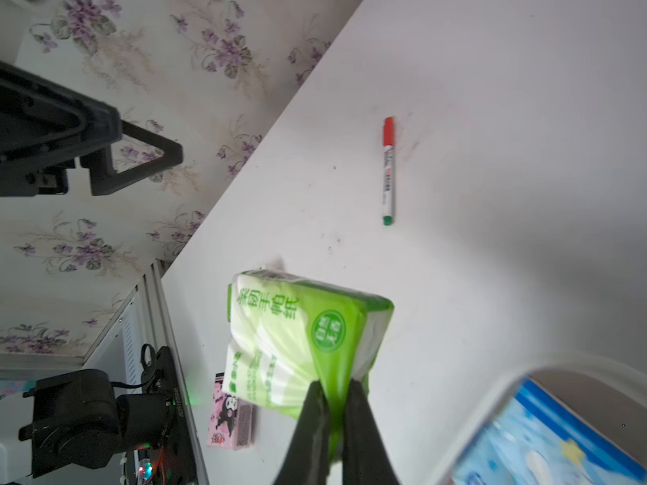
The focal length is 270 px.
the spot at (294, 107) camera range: 48.7cm
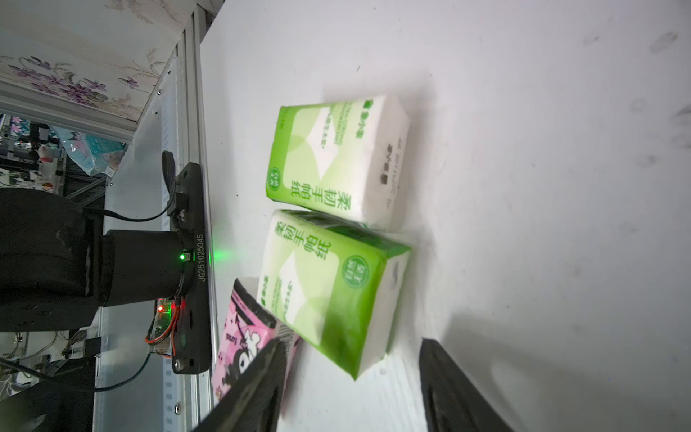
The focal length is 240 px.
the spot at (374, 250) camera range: 9.8cm
